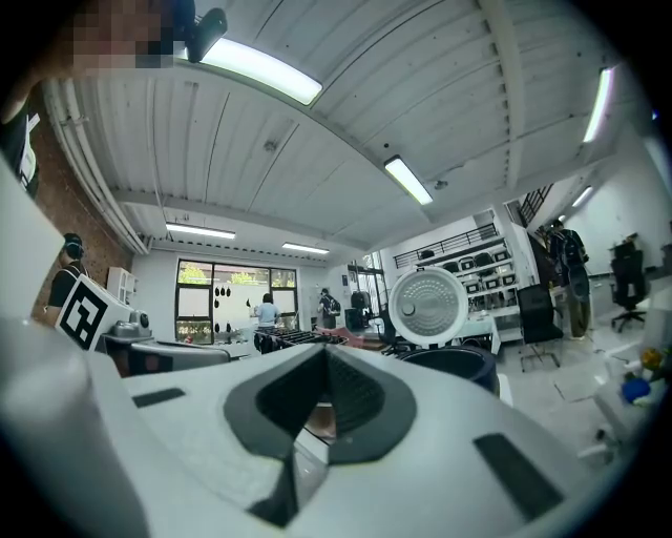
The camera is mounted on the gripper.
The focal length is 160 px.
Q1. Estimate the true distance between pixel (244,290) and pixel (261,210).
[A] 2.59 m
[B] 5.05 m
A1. A

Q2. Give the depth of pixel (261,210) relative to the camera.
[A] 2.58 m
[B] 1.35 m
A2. A

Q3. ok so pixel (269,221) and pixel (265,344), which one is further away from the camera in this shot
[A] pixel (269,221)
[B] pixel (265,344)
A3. A

